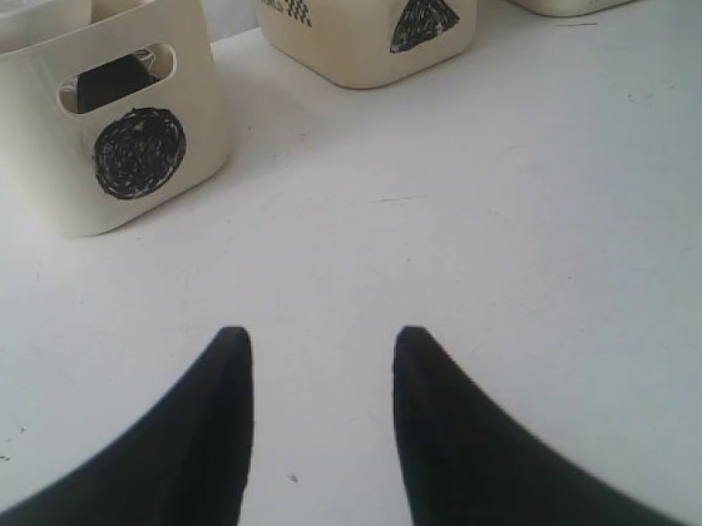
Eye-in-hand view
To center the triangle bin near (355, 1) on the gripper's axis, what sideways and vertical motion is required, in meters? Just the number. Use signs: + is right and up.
[+0.031, +0.052]
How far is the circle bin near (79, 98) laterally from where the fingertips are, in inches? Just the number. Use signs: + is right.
-5.8
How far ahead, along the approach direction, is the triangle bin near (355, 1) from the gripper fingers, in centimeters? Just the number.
41.0
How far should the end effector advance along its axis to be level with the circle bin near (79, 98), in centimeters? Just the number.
28.7
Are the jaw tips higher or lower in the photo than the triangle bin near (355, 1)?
lower
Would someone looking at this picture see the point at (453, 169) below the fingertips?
no
